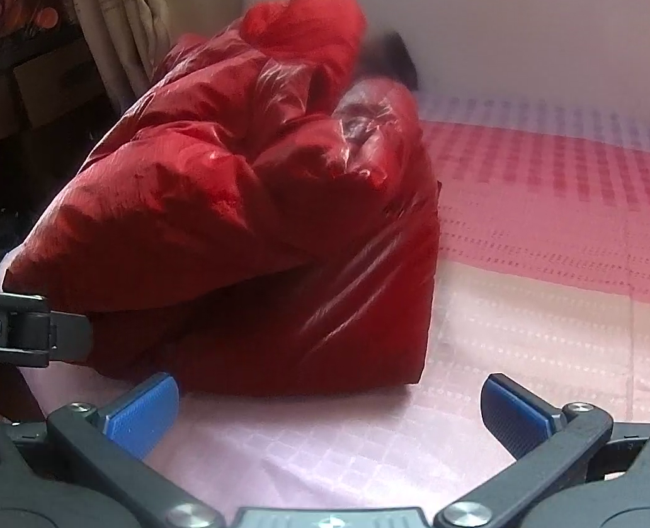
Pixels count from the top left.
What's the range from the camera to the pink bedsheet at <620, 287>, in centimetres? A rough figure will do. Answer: about 30cm
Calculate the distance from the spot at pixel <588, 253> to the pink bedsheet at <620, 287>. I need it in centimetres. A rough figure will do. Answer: about 5cm
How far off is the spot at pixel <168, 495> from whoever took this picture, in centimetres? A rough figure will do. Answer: about 6cm
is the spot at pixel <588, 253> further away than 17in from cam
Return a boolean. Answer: false
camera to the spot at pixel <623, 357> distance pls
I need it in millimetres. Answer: about 251mm
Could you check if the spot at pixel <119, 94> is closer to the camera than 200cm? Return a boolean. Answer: true
